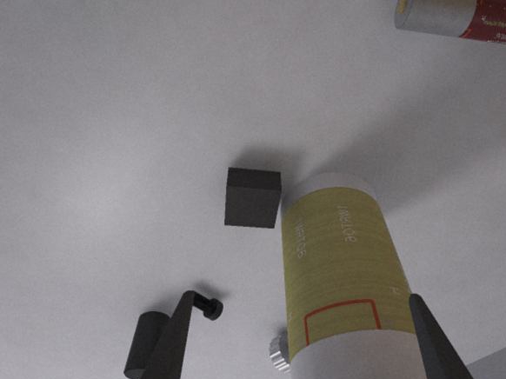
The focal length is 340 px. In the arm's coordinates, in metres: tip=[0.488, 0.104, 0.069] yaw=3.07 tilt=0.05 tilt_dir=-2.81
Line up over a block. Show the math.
Block: pixel (252, 197)
Going straight down, the gripper lands at: (285, 133)
Gap right in the image ≈ -0.020 m
Gap up in the image ≈ -0.034 m
Image right, in the arm's axes = (cos(yaw), sin(yaw)) = (cos(3.07), sin(3.07)) = (-0.997, 0.072)
Image up, in the arm's axes = (-sin(yaw), cos(yaw)) = (-0.072, -0.997)
Move = gap right × image right + gap up × image up = -0.020 × (-0.997, 0.072) + (-0.034) × (-0.072, -0.997) = (0.022, 0.032) m
Goal = tip + move = (0.488, 0.104) + (0.022, 0.032) = (0.510, 0.136) m
Distance to move = √(0.022² + 0.032²) = 0.039 m
Already lined up (within 0.02 m)? 0.039 ≥ 0.02, so no
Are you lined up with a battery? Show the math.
Battery: pixel (478, 19)
Going straight down, the gripper lands at: (285, 133)
Gap right in the image ≈ 0.079 m
Gap up in the image ≈ 0.066 m
Image right, in the arm's axes = (cos(yaw), sin(yaw)) = (cos(3.07), sin(3.07)) = (-0.997, 0.072)
Image up, in the arm's axes = (-sin(yaw), cos(yaw)) = (-0.072, -0.997)
Move = gap right × image right + gap up × image up = 0.079 × (-0.997, 0.072) + 0.066 × (-0.072, -0.997) = (-0.084, -0.060) m
Goal = tip + move = (0.488, 0.104) + (-0.084, -0.060) = (0.404, 0.044) m
Distance to move = √((-0.084)² + (-0.060)²) = 0.103 m
Lined up (within 0.02 m)? 0.103 ≥ 0.02, so no
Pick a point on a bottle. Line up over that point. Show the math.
Bottle: pixel (348, 306)
Going straight down, the gripper lands at: (285, 133)
Gap right in the image ≈ 0.024 m
Gap up in the image ≈ -0.030 m
Image right, in the arm's axes = (cos(yaw), sin(yaw)) = (cos(3.07), sin(3.07)) = (-0.997, 0.072)
Image up, in the arm's axes = (-sin(yaw), cos(yaw)) = (-0.072, -0.997)
Move = gap right × image right + gap up × image up = 0.024 × (-0.997, 0.072) + (-0.030) × (-0.072, -0.997) = (-0.022, 0.032) m
Goal = tip + move = (0.488, 0.104) + (-0.022, 0.032) = (0.466, 0.136) m
Distance to move = √((-0.022)² + 0.032²) = 0.039 m
Already lined up (within 0.02 m)? 0.039 ≥ 0.02, so no
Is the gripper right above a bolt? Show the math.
Bolt: pixel (208, 306)
Going straight down, the gripper lands at: (285, 133)
Gap right in the image ≈ -0.064 m
Gap up in the image ≈ -0.170 m
Image right, in the arm's axes = (cos(yaw), sin(yaw)) = (cos(3.07), sin(3.07)) = (-0.997, 0.072)
Image up, in the arm's axes = (-sin(yaw), cos(yaw)) = (-0.072, -0.997)
Move = gap right × image right + gap up × image up = -0.064 × (-0.997, 0.072) + (-0.170) × (-0.072, -0.997) = (0.076, 0.165) m
Goal = tip + move = (0.488, 0.104) + (0.076, 0.165) = (0.564, 0.269) m
Distance to move = √(0.076² + 0.165²) = 0.182 m
Lined up (within 0.02 m)? 0.182 ≥ 0.02, so no
